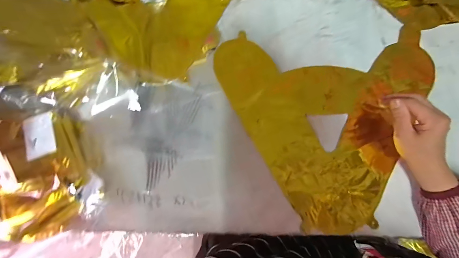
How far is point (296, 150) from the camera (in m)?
0.397
